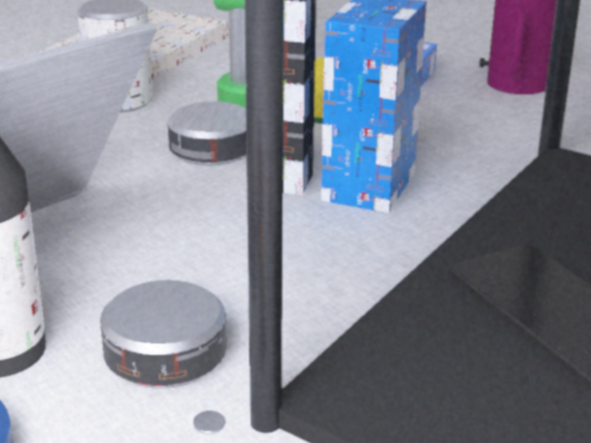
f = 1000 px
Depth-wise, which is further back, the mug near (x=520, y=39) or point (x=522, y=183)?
the mug near (x=520, y=39)
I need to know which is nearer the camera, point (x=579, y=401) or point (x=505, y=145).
point (x=579, y=401)
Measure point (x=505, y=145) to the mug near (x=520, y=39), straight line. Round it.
5 inches
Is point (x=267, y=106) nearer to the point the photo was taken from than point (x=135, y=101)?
yes
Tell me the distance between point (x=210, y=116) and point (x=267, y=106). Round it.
18 inches
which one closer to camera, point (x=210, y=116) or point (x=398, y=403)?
point (x=398, y=403)
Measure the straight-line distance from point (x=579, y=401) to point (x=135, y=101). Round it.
24 inches
